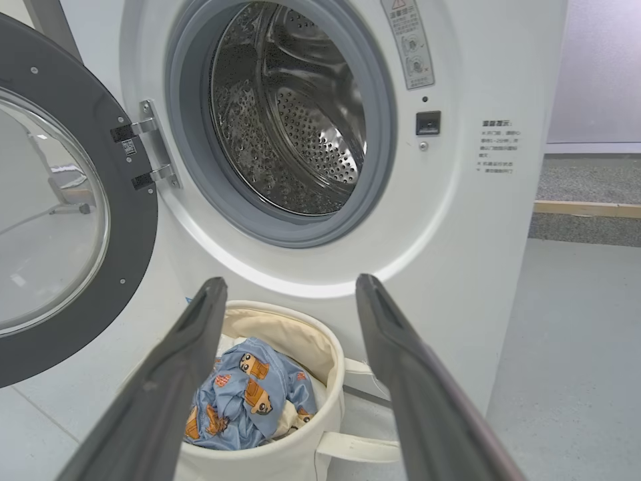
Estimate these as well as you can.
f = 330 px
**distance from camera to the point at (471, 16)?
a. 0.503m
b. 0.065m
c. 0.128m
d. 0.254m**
d. 0.254m

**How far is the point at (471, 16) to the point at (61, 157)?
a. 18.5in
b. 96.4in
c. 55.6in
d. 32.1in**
a. 18.5in

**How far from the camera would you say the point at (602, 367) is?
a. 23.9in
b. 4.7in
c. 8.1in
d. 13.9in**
a. 23.9in

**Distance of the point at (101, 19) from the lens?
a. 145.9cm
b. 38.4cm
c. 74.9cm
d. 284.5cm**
b. 38.4cm

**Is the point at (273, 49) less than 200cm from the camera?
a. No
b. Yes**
b. Yes

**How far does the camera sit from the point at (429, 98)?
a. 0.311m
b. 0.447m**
a. 0.311m

